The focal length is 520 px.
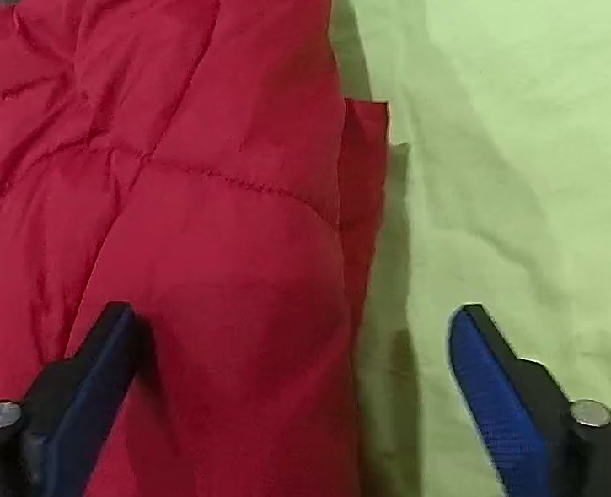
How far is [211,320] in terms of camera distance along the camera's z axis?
0.407ft

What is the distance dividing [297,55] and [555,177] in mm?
93

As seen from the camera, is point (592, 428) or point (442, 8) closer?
point (592, 428)

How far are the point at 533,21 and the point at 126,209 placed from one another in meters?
0.161

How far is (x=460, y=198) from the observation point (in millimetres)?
171

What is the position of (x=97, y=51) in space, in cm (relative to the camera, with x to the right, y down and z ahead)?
(-8.2, -7.5, 18.1)

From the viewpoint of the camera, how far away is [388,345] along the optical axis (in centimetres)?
17.0

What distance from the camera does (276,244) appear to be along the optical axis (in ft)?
0.422

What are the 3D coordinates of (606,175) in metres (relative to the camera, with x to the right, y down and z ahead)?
(0.096, -0.020, 0.145)

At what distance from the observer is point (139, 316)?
0.430 feet

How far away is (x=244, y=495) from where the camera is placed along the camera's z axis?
11.3 cm

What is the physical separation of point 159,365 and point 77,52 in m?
0.138

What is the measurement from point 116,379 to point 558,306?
123 millimetres

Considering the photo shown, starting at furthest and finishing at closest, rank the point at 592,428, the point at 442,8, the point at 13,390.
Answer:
1. the point at 442,8
2. the point at 13,390
3. the point at 592,428

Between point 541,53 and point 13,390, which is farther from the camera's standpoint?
point 541,53

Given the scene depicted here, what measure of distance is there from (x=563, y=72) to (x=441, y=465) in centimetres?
13.8

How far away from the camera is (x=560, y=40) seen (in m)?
0.164

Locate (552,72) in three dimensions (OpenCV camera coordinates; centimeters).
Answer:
(8.9, -6.0, 16.3)

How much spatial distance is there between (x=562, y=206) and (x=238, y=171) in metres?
0.101

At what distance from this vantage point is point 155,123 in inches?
6.19

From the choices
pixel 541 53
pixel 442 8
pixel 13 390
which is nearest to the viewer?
pixel 13 390

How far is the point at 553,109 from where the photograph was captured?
16.0cm

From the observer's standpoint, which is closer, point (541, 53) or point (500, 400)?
point (500, 400)
